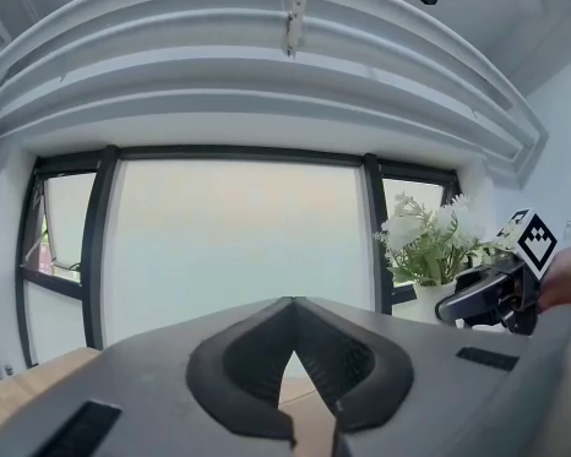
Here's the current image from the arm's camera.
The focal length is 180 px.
> Camera distance of pixel (x=385, y=185) in cm? Return JSON.
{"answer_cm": 116.0}
> Assess if pixel (x=181, y=114) is at a larger distance from the camera than pixel (x=344, y=278). Return JSON.
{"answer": false}
> What depth would a depth sensor at the camera report for pixel (x=281, y=70) in cm? Return JSON.
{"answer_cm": 69.3}
